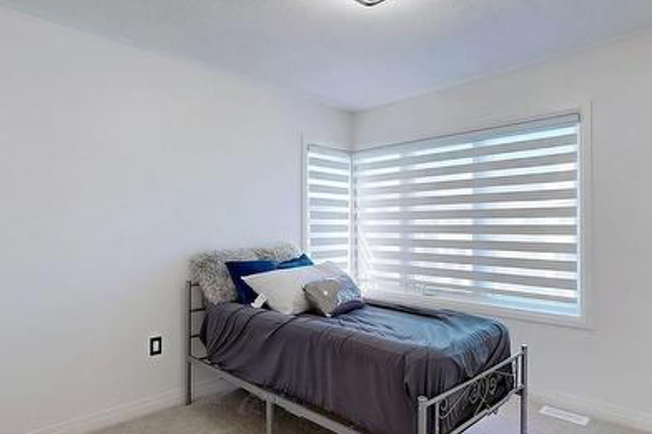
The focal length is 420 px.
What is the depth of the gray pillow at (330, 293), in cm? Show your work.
Opposite edges: (309, 303), (358, 288)
True span ≈ 33.1 cm
Span in pixels = sqrt((358 - 309)^2 + (303 - 288)^2) = 51 px
Distance = focal length * true span / span in pixels = 420 * 33.1 / 51 = 272.6 cm
